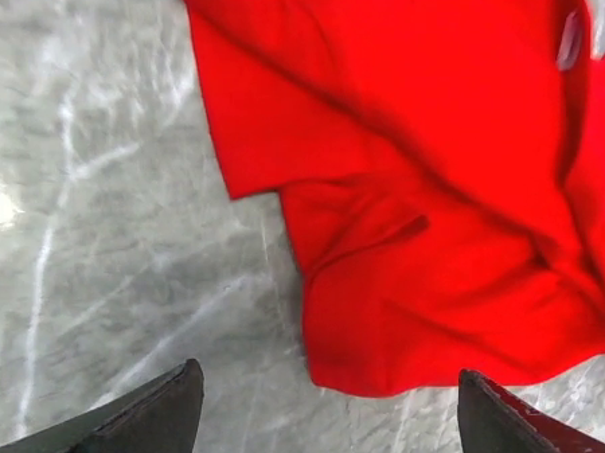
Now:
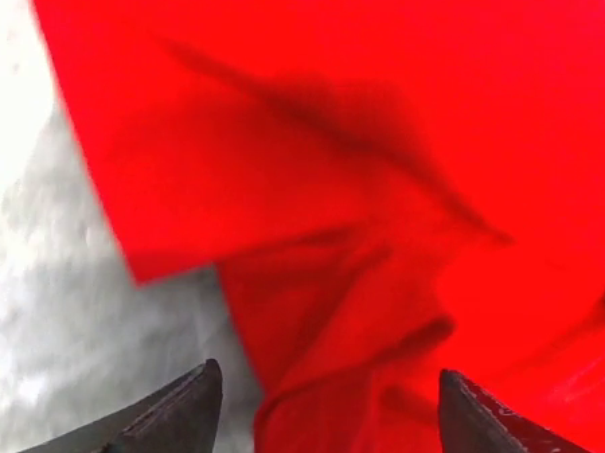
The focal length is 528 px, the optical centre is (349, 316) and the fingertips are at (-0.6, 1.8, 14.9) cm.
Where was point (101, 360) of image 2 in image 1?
[202, 249]
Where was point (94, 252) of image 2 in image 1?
[207, 176]
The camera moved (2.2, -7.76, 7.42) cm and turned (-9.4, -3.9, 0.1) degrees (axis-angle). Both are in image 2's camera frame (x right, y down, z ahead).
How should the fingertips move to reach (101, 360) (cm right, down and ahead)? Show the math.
Match in image 1: (202, 249)
Lens distortion: small
Corrected for the turn = (202, 249) rotated by (9.4, 3.9, -0.1) degrees = (236, 160)
Shift in y = 160 − 360 = -200 px
Pixels from centre = 160 − 316 = -156 px
Depth = (focal length × move down − pixels from centre × move ahead) ÷ shift = (528 × (-7.76) − (-156) × 7.42) ÷ (-200) = (-4097.28 − (-1157.52)) ÷ (-200) = -2939.76 ÷ (-200) = 14.7 cm
Right of the camera = (x − centre x) × depth ÷ focal length = (101 − 349) × 14.7 ÷ 528 = -6.9 cm
Down from the camera = (y − centre y) × depth ÷ focal length = (360 − 316) × 14.7 ÷ 528 = 1.2 cm
From the fingertips = (right, down, depth) − fingertips = (-6.9, 1.2, 14.7) − (-0.6, 1.8, 14.9) = (-6.3, -0.6, -0.2) cm
Is that point where the fingertips would close? no
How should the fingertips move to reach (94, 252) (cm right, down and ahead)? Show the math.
Match in image 1: (207, 176)
Lens distortion: small
Corrected for the turn = (207, 176) rotated by (9.4, 3.9, -0.1) degrees = (237, 82)
Shift in y = 82 − 252 = -170 px
Pixels from centre = 82 − 316 = -234 px
Depth = (focal length × move down − pixels from centre × move ahead) ÷ shift = (528 × (-7.76) − (-234) × 7.42) ÷ (-170) = (-4097.28 − (-1736.28)) ÷ (-170) = -2361 ÷ (-170) = 13.9 cm
Right of the camera = (x − centre x) × depth ÷ focal length = (94 − 349) × 13.9 ÷ 528 = -6.7 cm
Down from the camera = (y − centre y) × depth ÷ focal length = (252 − 316) × 13.9 ÷ 528 = -1.7 cm
From the fingertips = (right, down, depth) − fingertips = (-6.7, -1.7, 13.9) − (-0.6, 1.8, 14.9) = (-6.1, -3.5, -1.0) cm
Is that point where the fingertips would close? no
